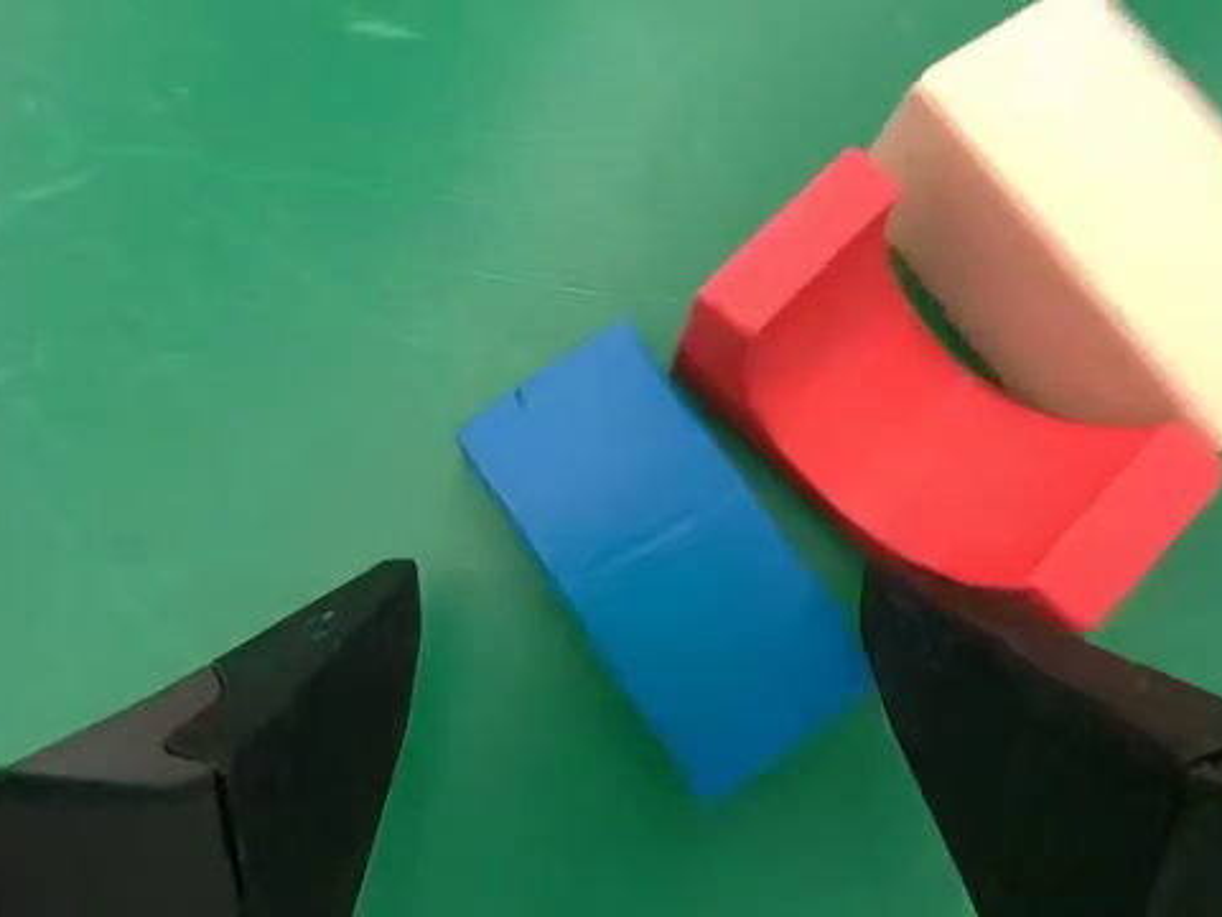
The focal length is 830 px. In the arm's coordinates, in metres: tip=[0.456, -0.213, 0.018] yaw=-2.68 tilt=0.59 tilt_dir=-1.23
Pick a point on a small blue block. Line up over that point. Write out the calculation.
Small blue block: pixel (711, 615)
Where the gripper would land: (638, 610)
Offset right in the image ≈ 0.008 m
Offset up in the image ≈ -0.001 m
Image right, in the arm's axes = (cos(yaw), sin(yaw)) = (cos(-2.68), sin(-2.68)) = (-0.895, -0.445)
Image up, in the arm's axes = (-sin(yaw), cos(yaw)) = (0.445, -0.895)
Move = offset right · image right + offset up · image up = 0.008 · (-0.895, -0.445) + (-0.001) · (0.445, -0.895) = (-0.008, -0.003) m
New position = tip + move = (0.456, -0.213) + (-0.008, -0.003) = (0.448, -0.216) m
Distance to move = √((-0.008)² + (-0.003)²) = 0.009 m
Lined up to begin with (within 0.02 m)? 0.009 < 0.02, so yes
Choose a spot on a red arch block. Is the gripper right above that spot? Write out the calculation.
Red arch block: pixel (1009, 497)
Where the gripper would land: (638, 610)
Offset right in the image ≈ 0.047 m
Offset up in the image ≈ 0.014 m
Image right, in the arm's axes = (cos(yaw), sin(yaw)) = (cos(-2.68), sin(-2.68)) = (-0.895, -0.445)
Image up, in the arm's axes = (-sin(yaw), cos(yaw)) = (0.445, -0.895)
Move = offset right · image right + offset up · image up = 0.047 · (-0.895, -0.445) + 0.014 · (0.445, -0.895) = (-0.036, -0.033) m
New position = tip + move = (0.456, -0.213) + (-0.036, -0.033) = (0.420, -0.246) m
Distance to move = √((-0.036)² + (-0.033)²) = 0.049 m
Lined up (within 0.02 m)? 0.049 ≥ 0.02, so no
